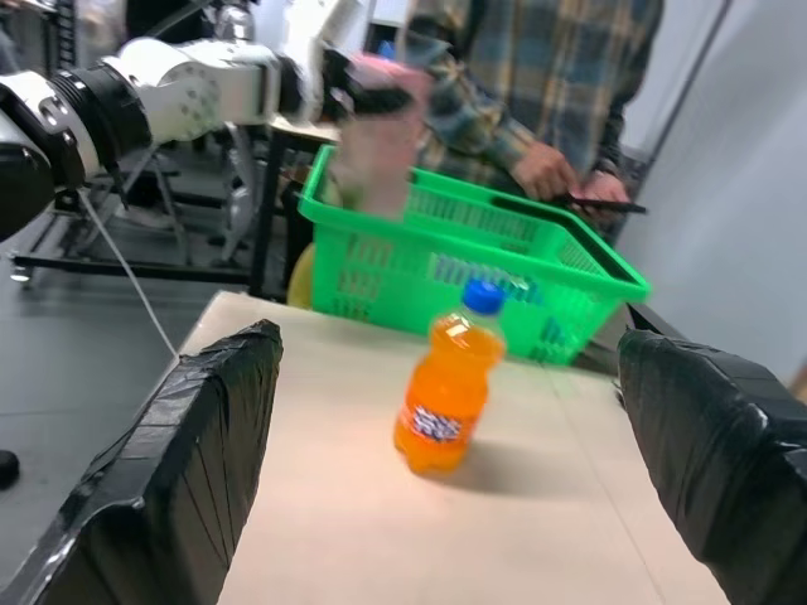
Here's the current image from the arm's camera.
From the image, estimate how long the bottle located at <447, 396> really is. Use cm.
15.9cm
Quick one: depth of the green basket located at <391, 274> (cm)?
56.2cm
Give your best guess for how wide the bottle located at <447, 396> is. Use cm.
5.7cm
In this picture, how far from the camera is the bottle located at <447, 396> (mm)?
367mm
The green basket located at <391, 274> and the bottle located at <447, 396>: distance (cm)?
22.4cm
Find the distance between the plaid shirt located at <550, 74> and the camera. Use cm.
87.7cm
